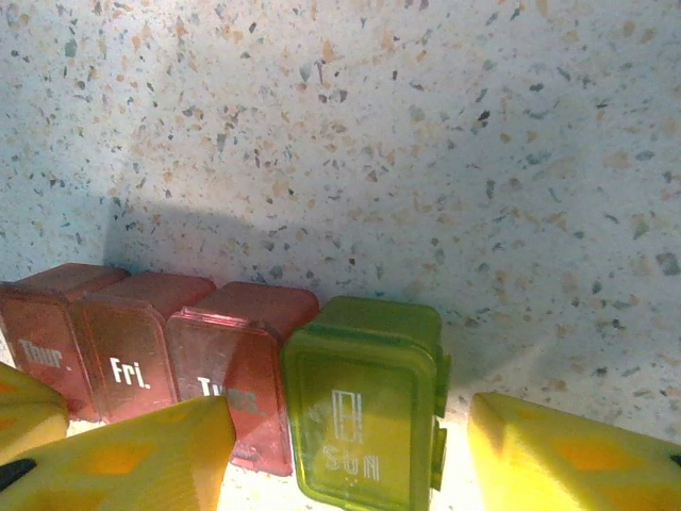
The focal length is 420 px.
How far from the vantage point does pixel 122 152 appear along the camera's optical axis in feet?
0.380

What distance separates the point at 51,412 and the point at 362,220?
0.095 m

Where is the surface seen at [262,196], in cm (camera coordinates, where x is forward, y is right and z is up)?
(10.4, -2.0, 1.6)

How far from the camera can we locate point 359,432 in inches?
3.33

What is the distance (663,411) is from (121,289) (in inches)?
4.97

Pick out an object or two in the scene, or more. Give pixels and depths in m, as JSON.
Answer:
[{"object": "containers", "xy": [229, 363], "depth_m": 0.092}]

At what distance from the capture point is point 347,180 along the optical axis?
0.096 metres

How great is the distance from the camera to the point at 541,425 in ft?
0.239

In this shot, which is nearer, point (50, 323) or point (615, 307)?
point (615, 307)

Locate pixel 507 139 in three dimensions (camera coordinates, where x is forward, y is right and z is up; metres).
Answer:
(0.083, 0.033, 0.024)

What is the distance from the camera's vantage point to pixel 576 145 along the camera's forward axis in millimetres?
79

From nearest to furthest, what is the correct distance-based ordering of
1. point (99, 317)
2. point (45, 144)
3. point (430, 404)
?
point (430, 404) → point (99, 317) → point (45, 144)

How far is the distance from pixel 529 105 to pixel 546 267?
0.032 metres

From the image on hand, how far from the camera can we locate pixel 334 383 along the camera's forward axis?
0.082 m

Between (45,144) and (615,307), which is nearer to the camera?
(615,307)

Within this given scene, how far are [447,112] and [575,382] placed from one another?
6.3 centimetres

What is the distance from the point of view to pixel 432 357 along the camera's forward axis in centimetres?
7.8

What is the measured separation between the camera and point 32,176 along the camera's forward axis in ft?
0.426
